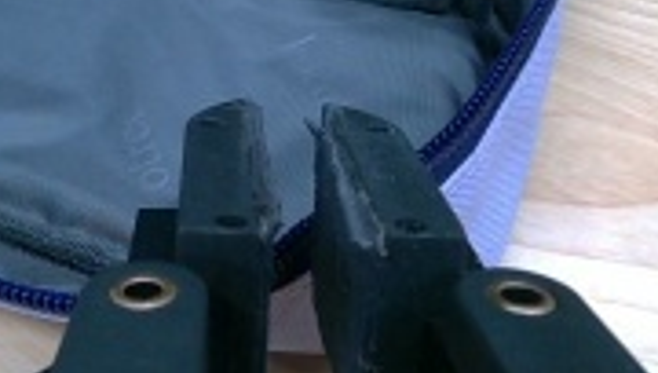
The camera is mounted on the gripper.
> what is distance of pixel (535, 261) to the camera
~15.6 centimeters
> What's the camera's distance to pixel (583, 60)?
~18.9 centimeters
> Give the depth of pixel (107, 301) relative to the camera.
~6.8 centimeters
